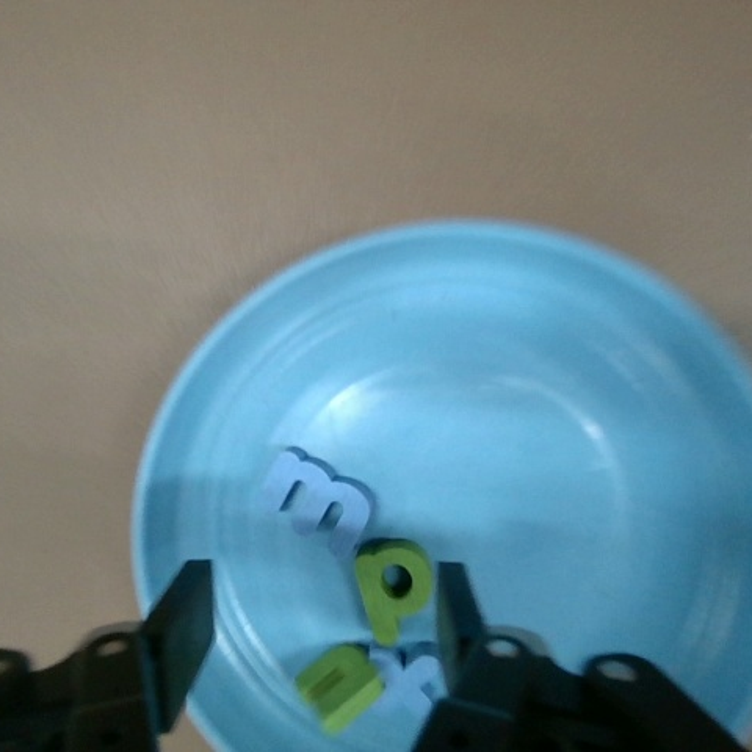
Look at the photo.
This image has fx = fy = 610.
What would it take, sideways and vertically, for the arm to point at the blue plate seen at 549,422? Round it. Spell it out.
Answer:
three inches right, then two inches up
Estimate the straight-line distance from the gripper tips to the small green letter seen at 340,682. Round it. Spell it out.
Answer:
two inches
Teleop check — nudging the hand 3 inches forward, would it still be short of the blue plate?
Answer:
no
